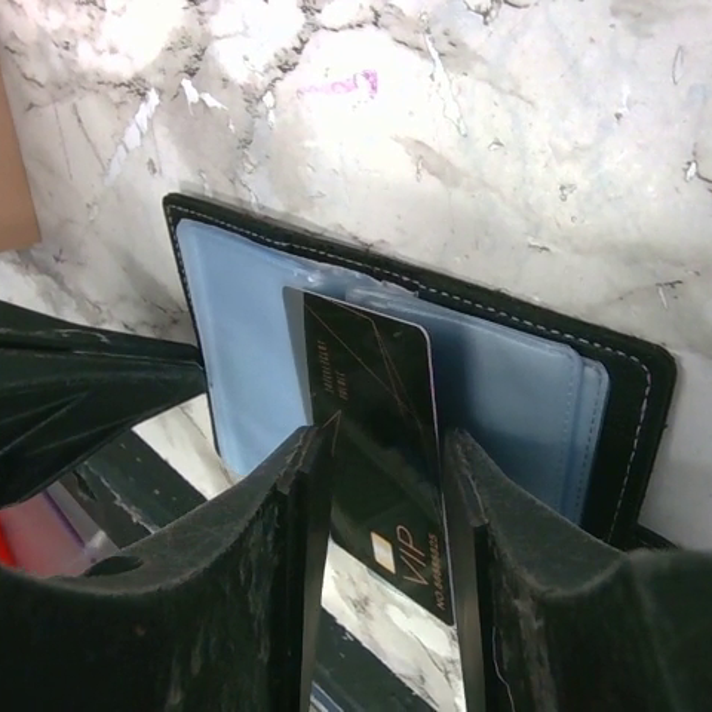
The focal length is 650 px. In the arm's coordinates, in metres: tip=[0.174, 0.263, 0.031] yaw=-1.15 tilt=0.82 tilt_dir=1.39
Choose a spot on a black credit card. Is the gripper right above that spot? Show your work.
Black credit card: at (364, 356)
Going straight down, the gripper lands at: (409, 427)
Offset right in the image ≈ -0.013 m
Offset up in the image ≈ 0.016 m
Image right, in the arm's axes = (cos(yaw), sin(yaw)) = (cos(-1.15), sin(-1.15)) = (0.408, -0.913)
Image up, in the arm's axes = (-sin(yaw), cos(yaw)) = (0.913, 0.408)
Move = offset right * image right + offset up * image up = -0.013 * (0.408, -0.913) + 0.016 * (0.913, 0.408) = (0.009, 0.018) m
Target = tip + move = (0.174, 0.263) + (0.009, 0.018) = (0.183, 0.281) m
Length of the move = sqrt(0.009^2 + 0.018^2) = 0.02012 m
Lined up (within 0.02 m)? 0.02012 >= 0.02, so no
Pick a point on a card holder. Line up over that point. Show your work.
Card holder: at (319, 266)
Going straight down, the gripper lands at: (409, 427)
Offset right in the image ≈ -0.033 m
Offset up in the image ≈ 0.032 m
Image right, in the arm's axes = (cos(yaw), sin(yaw)) = (cos(-1.15), sin(-1.15)) = (0.408, -0.913)
Image up, in the arm's axes = (-sin(yaw), cos(yaw)) = (0.913, 0.408)
Move = offset right * image right + offset up * image up = -0.033 * (0.408, -0.913) + 0.032 * (0.913, 0.408) = (0.016, 0.043) m
Target = tip + move = (0.174, 0.263) + (0.016, 0.043) = (0.190, 0.306) m
Length of the move = sqrt(0.016^2 + 0.043^2) = 0.046 m
Lined up already (within 0.02 m)? 0.046 >= 0.02, so no
